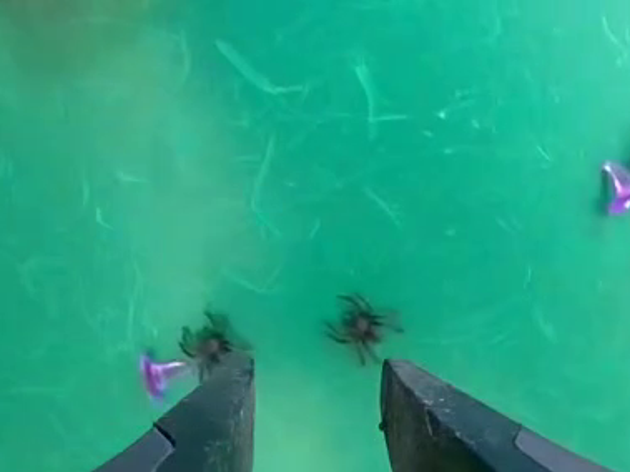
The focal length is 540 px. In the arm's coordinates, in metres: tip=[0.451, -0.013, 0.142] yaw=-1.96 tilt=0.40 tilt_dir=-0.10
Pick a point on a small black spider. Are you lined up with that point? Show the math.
Small black spider: pixel (364, 324)
Spot straight below the gripper: (339, 344)
Offset right in the image ≈ 0.011 m
Offset up in the image ≈ 0.009 m
Image right, in the arm's axes = (cos(yaw), sin(yaw)) = (cos(-1.96), sin(-1.96)) = (-0.379, -0.925)
Image up, in the arm's axes = (-sin(yaw), cos(yaw)) = (0.925, -0.379)
Move = offset right × image right + offset up × image up = 0.011 × (-0.379, -0.925) + 0.009 × (0.925, -0.379) = (0.004, -0.014) m
New position = tip + move = (0.451, -0.013) + (0.004, -0.014) = (0.455, -0.027) m
Distance to move = √(0.004² + (-0.014)²) = 0.015 m
Lined up (within 0.02 m)? 0.015 < 0.02, so yes
